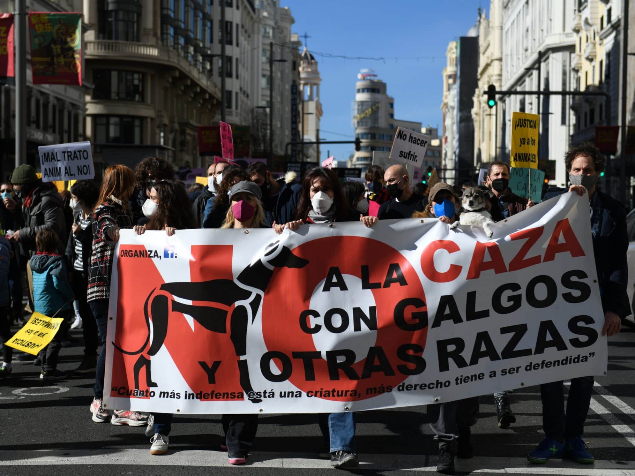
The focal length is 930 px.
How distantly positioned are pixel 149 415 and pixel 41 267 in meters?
2.57

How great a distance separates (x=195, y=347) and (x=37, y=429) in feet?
5.63

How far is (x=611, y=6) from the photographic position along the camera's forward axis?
185 feet

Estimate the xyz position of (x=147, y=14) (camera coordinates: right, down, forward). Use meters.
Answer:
(-9.68, -12.74, 52.90)

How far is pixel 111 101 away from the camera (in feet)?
170

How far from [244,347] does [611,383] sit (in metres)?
4.30

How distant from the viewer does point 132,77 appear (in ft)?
172

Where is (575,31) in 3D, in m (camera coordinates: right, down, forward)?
(19.41, -15.54, 70.21)

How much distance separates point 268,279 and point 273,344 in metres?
0.41

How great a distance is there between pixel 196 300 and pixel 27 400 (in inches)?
107

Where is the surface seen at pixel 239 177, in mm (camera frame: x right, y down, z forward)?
(-643, -501, 7656)

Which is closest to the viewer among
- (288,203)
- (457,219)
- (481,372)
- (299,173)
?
(481,372)

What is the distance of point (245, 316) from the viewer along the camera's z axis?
5807 mm

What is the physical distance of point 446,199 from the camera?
21.8 feet

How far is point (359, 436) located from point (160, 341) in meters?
1.64

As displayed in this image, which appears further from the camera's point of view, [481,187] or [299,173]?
[299,173]

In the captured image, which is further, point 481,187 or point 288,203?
point 288,203

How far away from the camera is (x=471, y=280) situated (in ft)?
18.9

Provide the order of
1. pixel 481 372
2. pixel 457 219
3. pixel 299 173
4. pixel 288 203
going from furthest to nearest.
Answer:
pixel 299 173 → pixel 288 203 → pixel 457 219 → pixel 481 372

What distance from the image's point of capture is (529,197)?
8.14 m

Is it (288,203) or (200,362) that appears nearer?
(200,362)

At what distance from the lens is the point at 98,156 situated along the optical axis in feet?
161

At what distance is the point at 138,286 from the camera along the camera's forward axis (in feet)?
19.6
